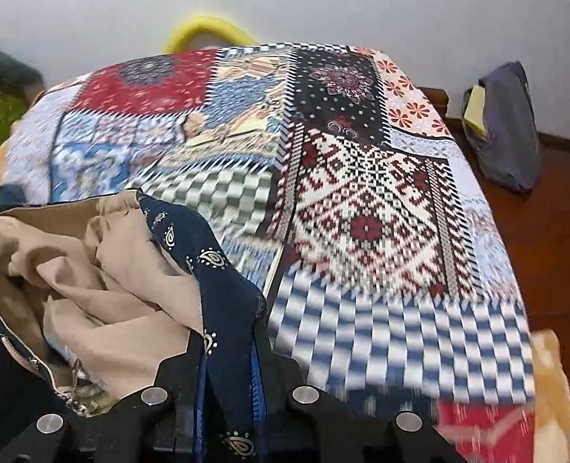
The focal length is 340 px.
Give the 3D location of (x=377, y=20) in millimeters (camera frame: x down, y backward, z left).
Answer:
(-740, -996, -364)

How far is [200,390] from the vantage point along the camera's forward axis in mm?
77

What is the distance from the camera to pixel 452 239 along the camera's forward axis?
0.33 m

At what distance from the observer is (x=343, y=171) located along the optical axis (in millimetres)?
393

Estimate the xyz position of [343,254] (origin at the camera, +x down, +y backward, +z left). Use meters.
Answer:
(0.022, -0.335, -0.059)

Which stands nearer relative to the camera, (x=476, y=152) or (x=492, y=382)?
(x=492, y=382)

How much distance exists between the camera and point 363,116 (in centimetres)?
44.4

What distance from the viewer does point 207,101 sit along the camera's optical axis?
0.48 metres

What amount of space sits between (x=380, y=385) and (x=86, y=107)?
553 mm

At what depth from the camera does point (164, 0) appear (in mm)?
954

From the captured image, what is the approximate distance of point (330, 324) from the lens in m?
0.26

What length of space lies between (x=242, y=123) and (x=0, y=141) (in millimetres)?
1398

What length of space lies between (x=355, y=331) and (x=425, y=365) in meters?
0.06

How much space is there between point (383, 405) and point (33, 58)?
1.72 metres

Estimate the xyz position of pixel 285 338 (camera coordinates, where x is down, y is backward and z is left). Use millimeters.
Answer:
(79, -241, -2)

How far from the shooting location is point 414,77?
1.15m

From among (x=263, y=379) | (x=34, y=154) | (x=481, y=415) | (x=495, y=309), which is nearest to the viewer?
(x=263, y=379)

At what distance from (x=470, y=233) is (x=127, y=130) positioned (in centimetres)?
48.6

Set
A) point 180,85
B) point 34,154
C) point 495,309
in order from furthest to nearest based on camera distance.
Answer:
point 180,85 → point 34,154 → point 495,309

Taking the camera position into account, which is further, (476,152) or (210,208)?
(476,152)

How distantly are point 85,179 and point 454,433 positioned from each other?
53.1 cm

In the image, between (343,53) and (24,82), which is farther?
(24,82)

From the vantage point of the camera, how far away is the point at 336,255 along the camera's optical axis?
0.33m
